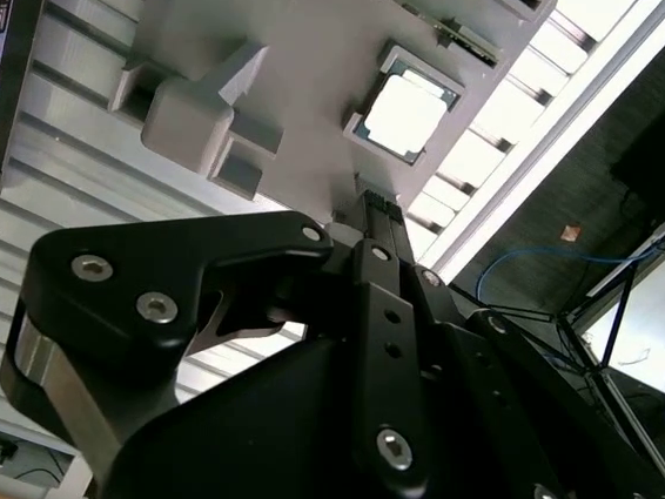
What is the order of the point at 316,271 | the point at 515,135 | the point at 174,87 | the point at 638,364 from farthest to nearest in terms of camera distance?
the point at 638,364 → the point at 515,135 → the point at 174,87 → the point at 316,271

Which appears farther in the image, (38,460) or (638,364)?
(38,460)

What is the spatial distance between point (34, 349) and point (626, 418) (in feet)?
4.177

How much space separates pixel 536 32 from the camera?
0.941ft

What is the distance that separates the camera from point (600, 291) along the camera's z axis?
1.183 metres

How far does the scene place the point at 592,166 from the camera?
1.232 metres

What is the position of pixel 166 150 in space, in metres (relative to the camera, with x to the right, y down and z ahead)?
(-0.066, -0.039, 0.185)

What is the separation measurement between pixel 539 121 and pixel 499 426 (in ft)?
0.973

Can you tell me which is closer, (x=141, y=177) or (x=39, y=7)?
(x=39, y=7)

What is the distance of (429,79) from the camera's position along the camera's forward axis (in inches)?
11.52

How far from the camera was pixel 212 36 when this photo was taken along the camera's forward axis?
291mm

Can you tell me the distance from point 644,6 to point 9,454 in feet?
7.756

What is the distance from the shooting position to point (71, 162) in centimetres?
34.2

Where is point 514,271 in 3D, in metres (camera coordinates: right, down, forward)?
(0.555, 0.068, 1.418)

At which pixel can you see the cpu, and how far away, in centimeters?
(405, 115), 30.0 centimeters

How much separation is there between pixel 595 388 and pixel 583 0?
1.096 metres

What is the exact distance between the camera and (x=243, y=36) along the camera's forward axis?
291mm

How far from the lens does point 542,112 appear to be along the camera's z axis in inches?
12.62
